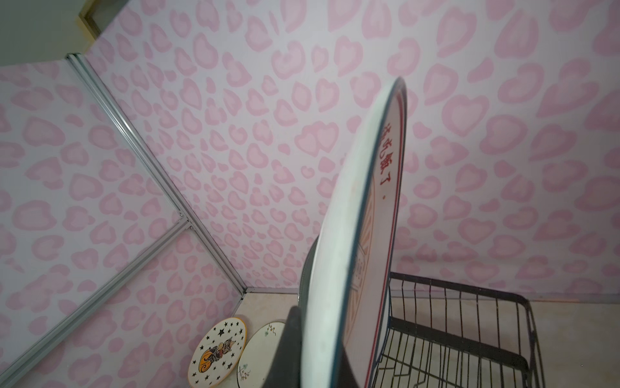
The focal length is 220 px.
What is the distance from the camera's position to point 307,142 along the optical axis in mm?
560

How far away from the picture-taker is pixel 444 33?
371 mm

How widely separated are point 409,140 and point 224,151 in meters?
0.514

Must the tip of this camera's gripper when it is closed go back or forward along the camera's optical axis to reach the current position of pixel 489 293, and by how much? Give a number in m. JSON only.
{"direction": "forward", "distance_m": 0.253}

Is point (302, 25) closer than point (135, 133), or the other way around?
point (302, 25)

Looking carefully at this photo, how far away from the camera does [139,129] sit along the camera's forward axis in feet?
2.381

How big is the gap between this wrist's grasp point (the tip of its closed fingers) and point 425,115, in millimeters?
465

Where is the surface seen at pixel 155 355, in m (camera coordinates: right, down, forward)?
(-0.496, 0.488, 0.703)

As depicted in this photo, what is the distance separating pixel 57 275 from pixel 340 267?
32.83 inches

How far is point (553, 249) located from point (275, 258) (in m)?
0.765

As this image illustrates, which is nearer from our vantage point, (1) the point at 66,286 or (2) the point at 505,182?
(2) the point at 505,182

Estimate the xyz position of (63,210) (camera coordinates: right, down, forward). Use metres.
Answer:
(-0.656, 0.039, 0.582)

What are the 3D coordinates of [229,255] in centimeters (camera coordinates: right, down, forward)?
(-33.5, 24.1, 92.8)

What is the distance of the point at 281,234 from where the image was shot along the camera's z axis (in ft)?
2.496

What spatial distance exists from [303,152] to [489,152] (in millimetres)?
399

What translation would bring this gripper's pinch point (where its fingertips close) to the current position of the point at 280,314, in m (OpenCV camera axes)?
(-0.099, 0.359, 0.701)

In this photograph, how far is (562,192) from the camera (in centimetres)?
42.0

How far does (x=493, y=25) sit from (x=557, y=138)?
219 millimetres

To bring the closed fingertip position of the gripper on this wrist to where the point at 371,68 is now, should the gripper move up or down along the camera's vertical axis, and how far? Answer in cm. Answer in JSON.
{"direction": "up", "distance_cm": 28.6}

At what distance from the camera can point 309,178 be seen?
61.0 centimetres

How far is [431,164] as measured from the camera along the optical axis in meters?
0.479

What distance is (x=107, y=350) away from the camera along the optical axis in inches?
23.94

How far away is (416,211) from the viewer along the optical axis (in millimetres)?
547

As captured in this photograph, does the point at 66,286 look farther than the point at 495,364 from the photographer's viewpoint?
Yes

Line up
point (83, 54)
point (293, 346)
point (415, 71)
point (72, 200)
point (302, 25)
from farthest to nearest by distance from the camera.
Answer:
point (83, 54)
point (72, 200)
point (302, 25)
point (415, 71)
point (293, 346)

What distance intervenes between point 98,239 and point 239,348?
53.4 cm

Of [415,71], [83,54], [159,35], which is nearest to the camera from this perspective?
[415,71]
